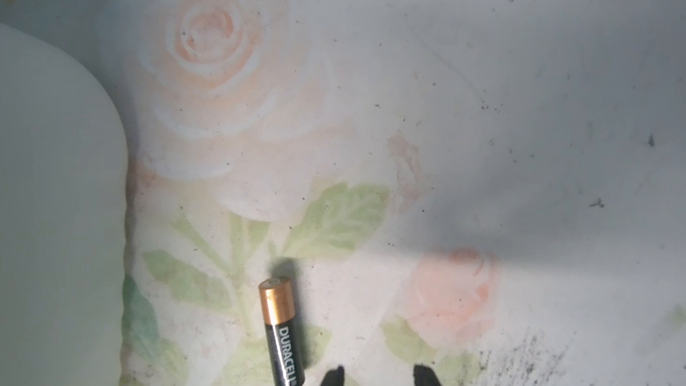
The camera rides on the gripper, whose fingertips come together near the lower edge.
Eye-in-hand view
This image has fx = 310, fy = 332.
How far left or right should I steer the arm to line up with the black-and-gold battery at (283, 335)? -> left by 0.039 m
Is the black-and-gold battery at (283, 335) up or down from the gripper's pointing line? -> down
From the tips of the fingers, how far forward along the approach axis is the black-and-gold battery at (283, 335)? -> 0.035 m
